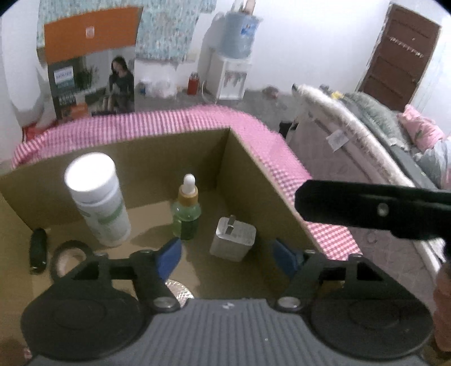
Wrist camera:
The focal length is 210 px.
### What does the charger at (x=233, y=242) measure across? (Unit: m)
0.043 m

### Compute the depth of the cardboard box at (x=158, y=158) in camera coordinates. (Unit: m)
0.232 m

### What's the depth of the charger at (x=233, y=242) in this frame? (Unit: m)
0.218 m

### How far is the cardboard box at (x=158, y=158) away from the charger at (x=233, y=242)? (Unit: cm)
12.8 cm

